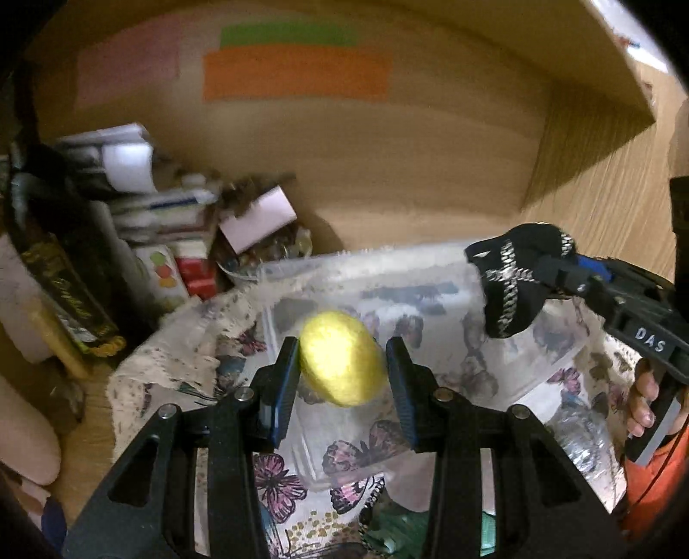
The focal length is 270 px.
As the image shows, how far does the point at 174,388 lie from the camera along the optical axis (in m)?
0.146

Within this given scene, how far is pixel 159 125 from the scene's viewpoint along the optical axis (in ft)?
0.667

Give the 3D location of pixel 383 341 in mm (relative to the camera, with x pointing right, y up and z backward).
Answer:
(37, -60, -245)

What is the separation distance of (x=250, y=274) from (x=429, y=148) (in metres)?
0.280

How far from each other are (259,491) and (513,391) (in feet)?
0.782

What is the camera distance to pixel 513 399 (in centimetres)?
19.7

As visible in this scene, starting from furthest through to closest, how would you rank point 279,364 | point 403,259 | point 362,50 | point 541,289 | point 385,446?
point 403,259 → point 362,50 → point 385,446 → point 541,289 → point 279,364

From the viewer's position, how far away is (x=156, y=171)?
0.630ft

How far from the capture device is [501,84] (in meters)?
0.262

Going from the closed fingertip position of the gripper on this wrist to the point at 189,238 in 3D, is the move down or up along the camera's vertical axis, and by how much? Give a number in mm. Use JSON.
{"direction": "up", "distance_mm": 69}

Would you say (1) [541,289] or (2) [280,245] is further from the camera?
(2) [280,245]

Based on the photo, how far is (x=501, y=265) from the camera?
0.151 m

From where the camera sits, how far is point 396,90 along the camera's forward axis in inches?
10.09

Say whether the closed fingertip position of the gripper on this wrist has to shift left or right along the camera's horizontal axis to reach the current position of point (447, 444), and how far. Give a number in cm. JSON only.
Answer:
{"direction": "right", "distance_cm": 2.6}

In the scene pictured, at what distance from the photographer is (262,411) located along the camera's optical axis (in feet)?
0.230

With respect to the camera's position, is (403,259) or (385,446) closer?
(385,446)

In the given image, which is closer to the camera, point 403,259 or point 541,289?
point 541,289

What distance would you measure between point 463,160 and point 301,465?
1.372ft

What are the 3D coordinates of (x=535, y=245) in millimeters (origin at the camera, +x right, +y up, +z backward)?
(124, 21, -139)

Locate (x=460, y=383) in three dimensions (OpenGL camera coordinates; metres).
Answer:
(0.106, -0.097, -0.213)

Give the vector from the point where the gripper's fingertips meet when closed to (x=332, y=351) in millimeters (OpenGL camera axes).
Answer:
(-5, 5, 25)

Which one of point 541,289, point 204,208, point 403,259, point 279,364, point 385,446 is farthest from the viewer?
point 403,259

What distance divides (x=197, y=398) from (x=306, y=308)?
5.47 inches

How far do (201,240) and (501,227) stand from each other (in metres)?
0.502

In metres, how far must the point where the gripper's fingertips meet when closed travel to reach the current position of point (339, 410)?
0.092

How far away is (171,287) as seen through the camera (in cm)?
21.1

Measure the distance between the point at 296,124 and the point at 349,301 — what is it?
0.681 feet
